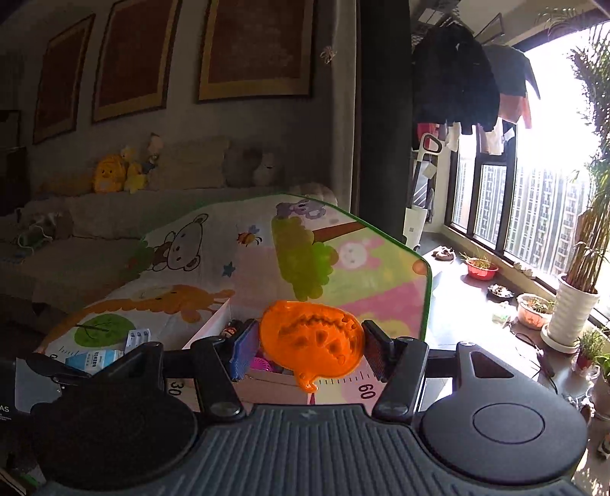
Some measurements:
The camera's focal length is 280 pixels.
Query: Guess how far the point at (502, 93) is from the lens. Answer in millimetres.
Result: about 1361 millimetres
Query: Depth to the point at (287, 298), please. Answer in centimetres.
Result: about 67.7 centimetres
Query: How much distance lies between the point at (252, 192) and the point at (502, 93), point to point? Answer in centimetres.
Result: about 179.2 centimetres
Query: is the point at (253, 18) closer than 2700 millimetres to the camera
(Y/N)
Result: Y
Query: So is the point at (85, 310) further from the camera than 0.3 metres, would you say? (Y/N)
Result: Y
